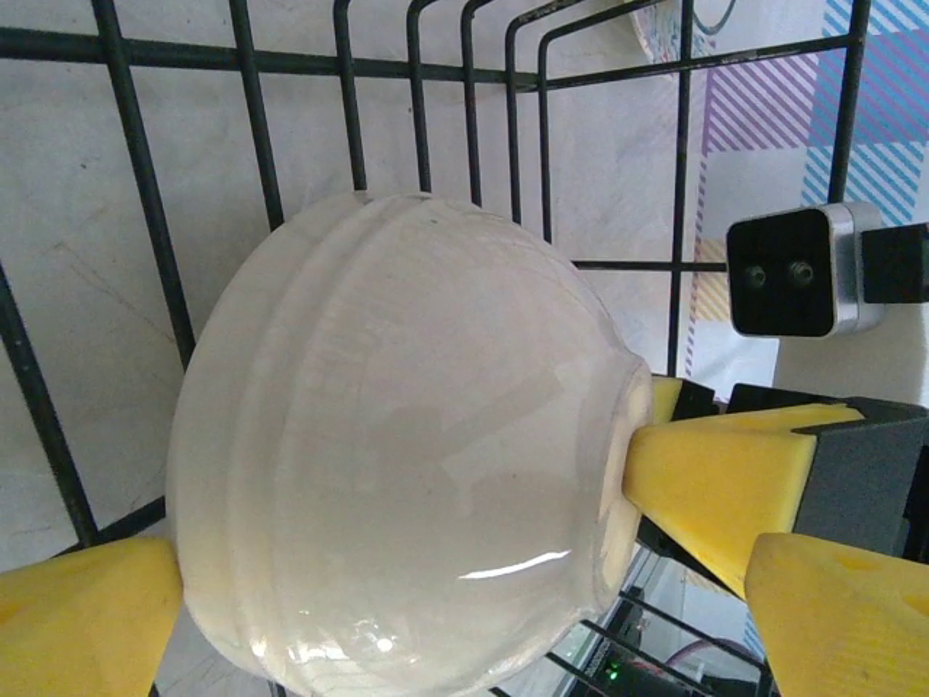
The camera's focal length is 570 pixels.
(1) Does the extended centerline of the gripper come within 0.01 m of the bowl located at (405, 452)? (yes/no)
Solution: no
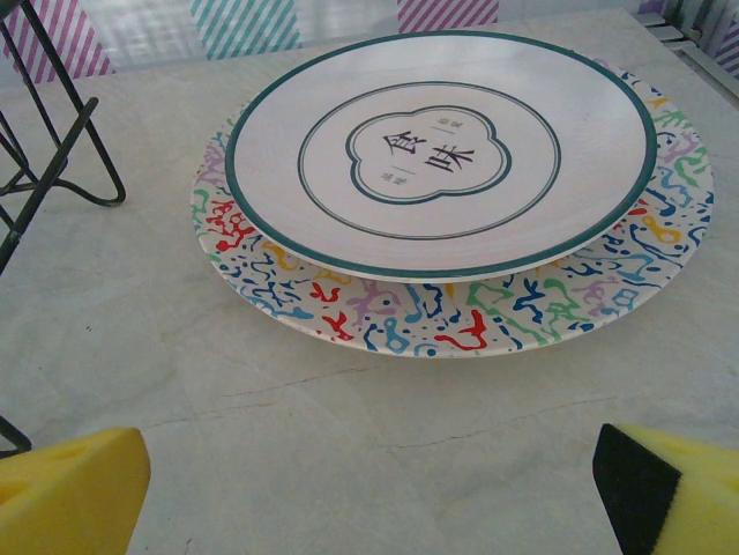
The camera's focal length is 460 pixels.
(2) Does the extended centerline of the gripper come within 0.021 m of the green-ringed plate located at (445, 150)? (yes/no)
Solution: no
